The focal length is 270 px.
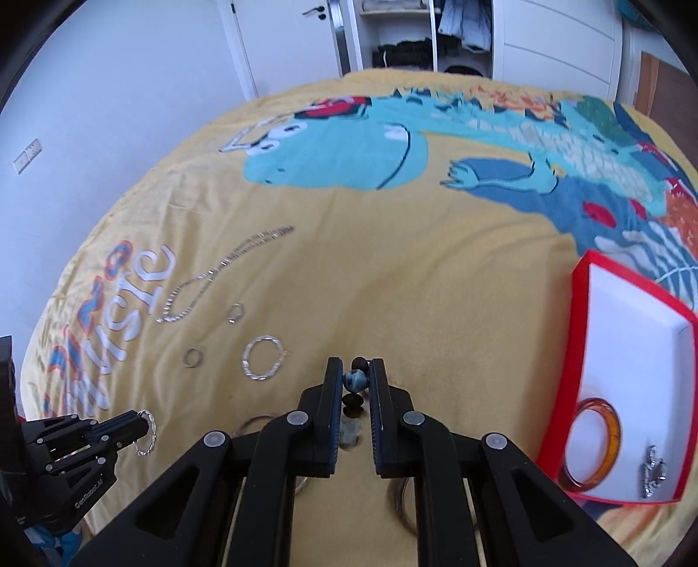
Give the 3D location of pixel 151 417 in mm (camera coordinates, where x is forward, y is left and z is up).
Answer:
(170, 181, -106)

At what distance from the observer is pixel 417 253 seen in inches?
9.65

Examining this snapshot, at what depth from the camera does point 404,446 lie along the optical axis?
70 millimetres

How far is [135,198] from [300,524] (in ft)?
2.49

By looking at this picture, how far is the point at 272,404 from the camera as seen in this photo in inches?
7.47

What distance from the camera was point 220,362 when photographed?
215 mm

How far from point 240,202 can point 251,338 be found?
219 mm

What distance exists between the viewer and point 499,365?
0.18 metres

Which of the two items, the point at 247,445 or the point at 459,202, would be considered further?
the point at 459,202

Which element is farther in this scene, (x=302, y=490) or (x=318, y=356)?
(x=318, y=356)

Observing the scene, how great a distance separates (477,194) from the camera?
284mm

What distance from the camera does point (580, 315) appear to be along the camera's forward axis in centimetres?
16.1

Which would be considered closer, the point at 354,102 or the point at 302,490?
the point at 302,490

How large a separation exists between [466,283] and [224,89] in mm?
2340

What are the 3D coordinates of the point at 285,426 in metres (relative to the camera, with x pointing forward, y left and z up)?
(0.072, 0.021, -0.039)

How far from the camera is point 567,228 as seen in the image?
0.24 m

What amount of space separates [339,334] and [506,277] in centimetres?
15.8

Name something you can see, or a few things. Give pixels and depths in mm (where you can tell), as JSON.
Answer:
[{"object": "amber bangle", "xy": [593, 445]}, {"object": "red jewelry box", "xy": [585, 332], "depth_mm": 145}, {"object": "beaded bracelet", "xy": [354, 393]}]
